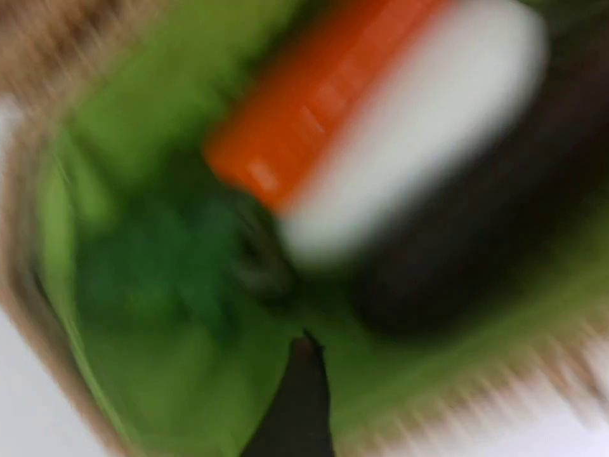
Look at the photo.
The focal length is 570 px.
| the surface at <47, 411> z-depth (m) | 0.331 |
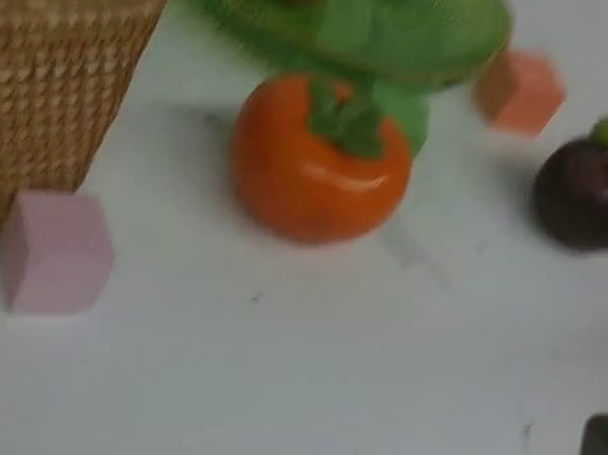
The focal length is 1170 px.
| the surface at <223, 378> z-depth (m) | 0.489 |
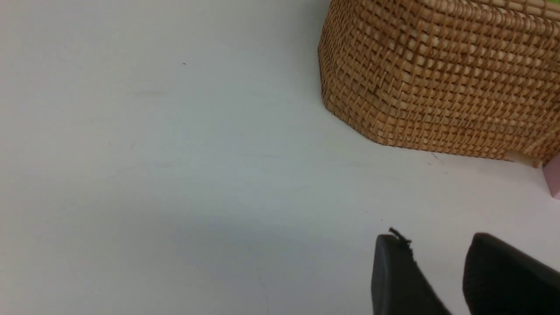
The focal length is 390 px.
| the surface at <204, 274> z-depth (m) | 0.213 |
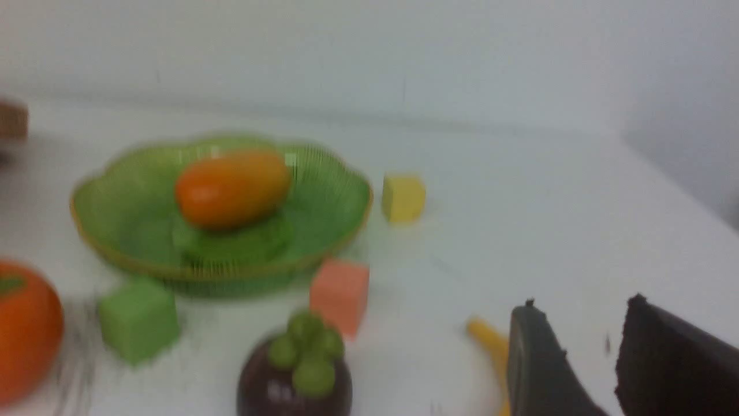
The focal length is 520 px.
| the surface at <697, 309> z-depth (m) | 0.443 |
